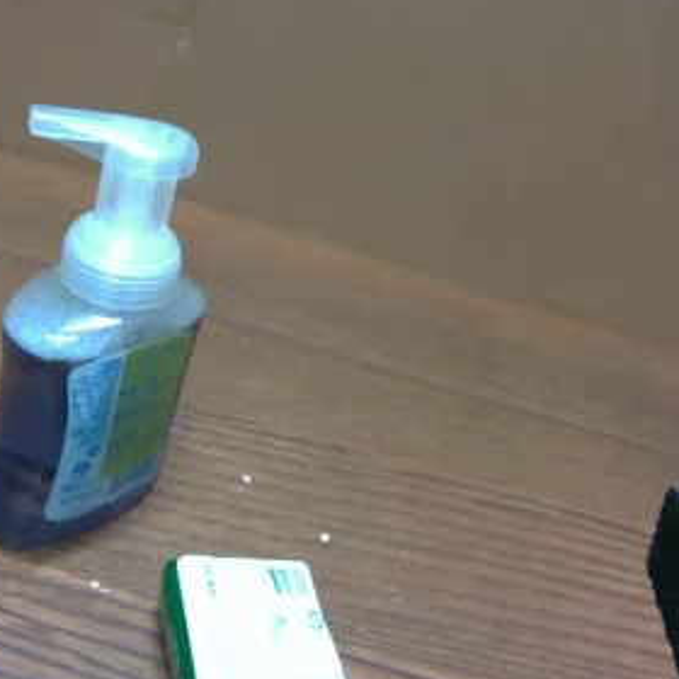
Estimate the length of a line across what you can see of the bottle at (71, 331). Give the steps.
True size ≈ 7.0 cm
Edge pixels: (3, 322), (191, 348)
Size in the image = √((191 − 3)² + (348 − 322)²) = 190 px
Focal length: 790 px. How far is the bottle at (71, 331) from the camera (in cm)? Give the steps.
Distance from the camera = focal length × true size / size in the image = 790 × 7.0 / 190 = 29.1 cm
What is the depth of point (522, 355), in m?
0.558
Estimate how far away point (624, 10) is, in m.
0.544
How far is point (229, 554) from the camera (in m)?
0.328
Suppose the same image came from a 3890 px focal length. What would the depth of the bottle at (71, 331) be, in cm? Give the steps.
Distance from the camera = focal length × true size / size in the image = 3890 × 7.0 / 190 = 143.3 cm
